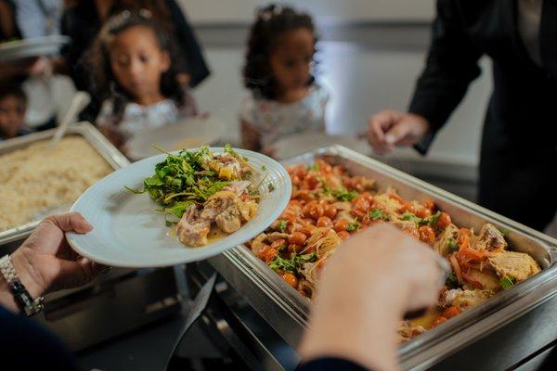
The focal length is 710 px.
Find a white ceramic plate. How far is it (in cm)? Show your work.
Pixel: (146, 224)
Edges: (66, 234), (289, 198)
Size in the image = sqrt((289 - 66)^2 + (234 - 198)^2) = 226 px
True size ≈ 26.5 cm
Distance from the camera = focal length * true size / size in the image = 710 * 26.5 / 226 = 83.3 cm
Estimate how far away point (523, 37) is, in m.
1.229
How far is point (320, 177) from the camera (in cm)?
113.3
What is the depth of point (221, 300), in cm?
99.2
